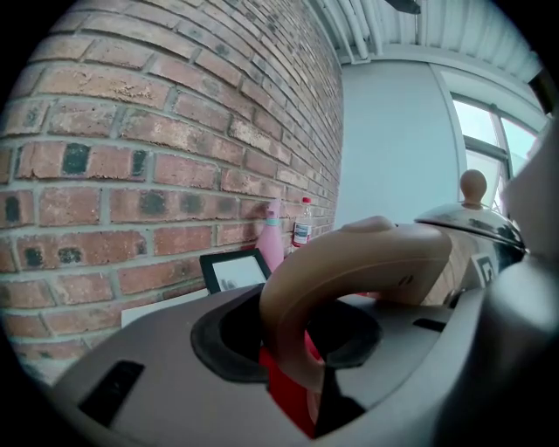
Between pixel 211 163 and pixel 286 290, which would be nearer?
pixel 286 290

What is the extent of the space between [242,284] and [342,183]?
3.791ft

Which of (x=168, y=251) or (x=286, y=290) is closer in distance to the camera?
(x=286, y=290)

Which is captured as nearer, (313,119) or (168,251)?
(168,251)

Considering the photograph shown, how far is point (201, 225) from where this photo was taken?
22.6 centimetres

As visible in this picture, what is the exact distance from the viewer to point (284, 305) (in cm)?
6.1

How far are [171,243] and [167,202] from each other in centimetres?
6.8

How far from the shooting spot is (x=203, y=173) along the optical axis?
0.211 metres

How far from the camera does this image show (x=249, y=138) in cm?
27.3

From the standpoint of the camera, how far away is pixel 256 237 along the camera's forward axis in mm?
353

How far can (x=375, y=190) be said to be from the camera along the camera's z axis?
0.938m

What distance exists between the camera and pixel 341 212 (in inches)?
43.39

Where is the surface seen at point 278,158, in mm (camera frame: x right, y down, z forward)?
(-11, -188, 372)

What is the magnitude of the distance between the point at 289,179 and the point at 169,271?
0.413 m

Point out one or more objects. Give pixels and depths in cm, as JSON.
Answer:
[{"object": "handle", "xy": [350, 262], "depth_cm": 5.4}]

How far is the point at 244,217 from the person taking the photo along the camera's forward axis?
0.311m

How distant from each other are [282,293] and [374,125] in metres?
1.454

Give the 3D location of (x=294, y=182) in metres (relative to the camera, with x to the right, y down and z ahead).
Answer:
(0.047, -0.144, 0.471)
